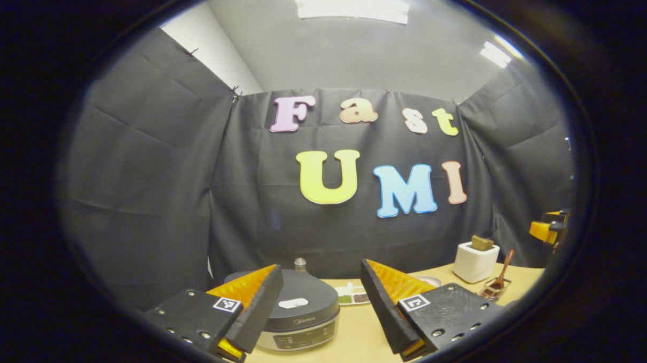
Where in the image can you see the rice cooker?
(299, 317)

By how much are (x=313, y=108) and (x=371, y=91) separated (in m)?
0.46

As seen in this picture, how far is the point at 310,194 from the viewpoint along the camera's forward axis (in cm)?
89.1

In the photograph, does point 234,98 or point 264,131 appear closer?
point 264,131

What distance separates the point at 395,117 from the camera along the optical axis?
0.99 meters

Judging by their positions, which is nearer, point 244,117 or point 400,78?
point 244,117

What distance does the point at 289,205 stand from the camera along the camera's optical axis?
2.884ft

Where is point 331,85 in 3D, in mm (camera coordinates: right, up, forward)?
(147, 1891, 2527)

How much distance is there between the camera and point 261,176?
3.026 ft

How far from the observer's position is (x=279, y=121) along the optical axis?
1.06m

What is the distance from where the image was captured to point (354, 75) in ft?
7.29

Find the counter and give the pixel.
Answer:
(352, 343)

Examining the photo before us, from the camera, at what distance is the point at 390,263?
786 millimetres

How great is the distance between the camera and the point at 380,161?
3.053ft

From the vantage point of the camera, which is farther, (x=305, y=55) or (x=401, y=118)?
(x=305, y=55)

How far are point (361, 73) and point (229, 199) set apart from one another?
106.25 inches

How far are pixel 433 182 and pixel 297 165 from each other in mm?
820

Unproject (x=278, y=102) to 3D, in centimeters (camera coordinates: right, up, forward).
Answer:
(-33.5, 66.7, 111.1)

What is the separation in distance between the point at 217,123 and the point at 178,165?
0.48 metres
